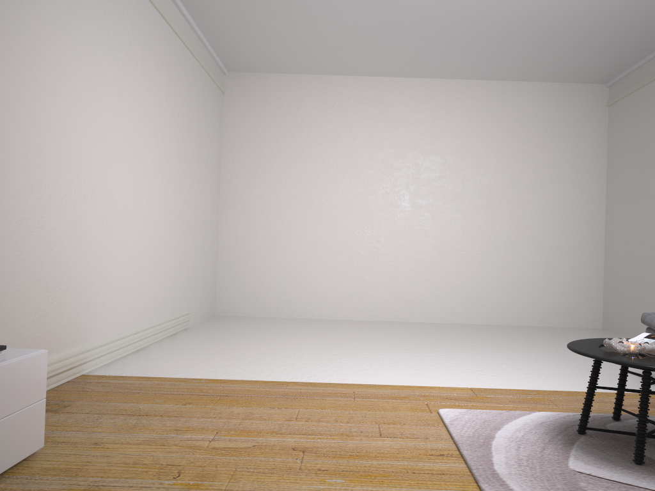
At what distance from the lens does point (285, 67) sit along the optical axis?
284 inches

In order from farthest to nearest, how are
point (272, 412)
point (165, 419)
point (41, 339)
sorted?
point (41, 339), point (272, 412), point (165, 419)

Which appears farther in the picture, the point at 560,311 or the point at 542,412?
the point at 560,311

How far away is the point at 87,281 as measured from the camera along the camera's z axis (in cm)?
378

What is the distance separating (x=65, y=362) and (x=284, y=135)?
4626 millimetres

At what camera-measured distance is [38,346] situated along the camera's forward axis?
3.21m

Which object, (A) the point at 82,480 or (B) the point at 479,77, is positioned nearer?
(A) the point at 82,480

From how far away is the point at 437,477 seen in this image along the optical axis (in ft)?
7.19

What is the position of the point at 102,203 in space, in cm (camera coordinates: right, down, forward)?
(-173, -30, 396)

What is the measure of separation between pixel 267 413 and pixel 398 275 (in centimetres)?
460

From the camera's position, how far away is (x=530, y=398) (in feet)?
11.5

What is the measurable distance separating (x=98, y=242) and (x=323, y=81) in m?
4.36

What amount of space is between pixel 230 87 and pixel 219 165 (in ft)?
3.50

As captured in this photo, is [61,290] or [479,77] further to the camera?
[479,77]

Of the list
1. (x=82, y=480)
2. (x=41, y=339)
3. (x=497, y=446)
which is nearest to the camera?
(x=82, y=480)

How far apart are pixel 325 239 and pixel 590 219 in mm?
3483

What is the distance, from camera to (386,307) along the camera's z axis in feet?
24.4

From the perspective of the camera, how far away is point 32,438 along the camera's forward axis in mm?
2226

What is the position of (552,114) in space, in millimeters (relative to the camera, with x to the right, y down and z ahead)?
(2668, -1738, 7458)

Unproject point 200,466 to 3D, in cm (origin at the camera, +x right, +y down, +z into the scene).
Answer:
(-59, 87, 223)

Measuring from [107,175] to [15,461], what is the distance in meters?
2.36

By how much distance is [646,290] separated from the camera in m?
6.34

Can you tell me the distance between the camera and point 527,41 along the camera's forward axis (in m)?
6.09
